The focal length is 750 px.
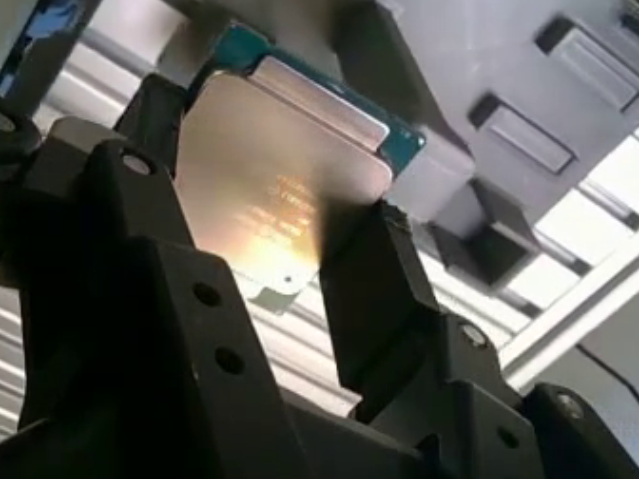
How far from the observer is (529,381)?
0.513 m

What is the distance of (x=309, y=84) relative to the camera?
13.4 centimetres

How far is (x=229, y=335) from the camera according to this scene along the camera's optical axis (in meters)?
0.082

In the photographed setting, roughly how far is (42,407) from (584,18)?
337mm

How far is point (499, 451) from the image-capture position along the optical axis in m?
0.093

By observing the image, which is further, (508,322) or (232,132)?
(508,322)

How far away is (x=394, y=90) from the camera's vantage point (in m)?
0.271

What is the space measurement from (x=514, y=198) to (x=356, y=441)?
0.343m

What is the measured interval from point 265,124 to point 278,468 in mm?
80

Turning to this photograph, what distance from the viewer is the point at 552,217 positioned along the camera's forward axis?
17.07 inches

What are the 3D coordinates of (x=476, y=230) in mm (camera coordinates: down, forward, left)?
(-5, 424, -85)

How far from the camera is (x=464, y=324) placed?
12.6 cm

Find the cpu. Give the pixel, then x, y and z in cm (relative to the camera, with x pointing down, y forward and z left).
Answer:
[284,160], at (-1.5, 14.1, 0.7)

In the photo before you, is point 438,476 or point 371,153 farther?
point 371,153

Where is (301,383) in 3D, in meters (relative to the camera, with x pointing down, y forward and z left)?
(0.092, 0.492, 0.012)

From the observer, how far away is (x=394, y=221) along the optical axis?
0.148 metres

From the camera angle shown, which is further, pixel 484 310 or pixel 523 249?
pixel 484 310

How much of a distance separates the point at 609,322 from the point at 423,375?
1.577 feet
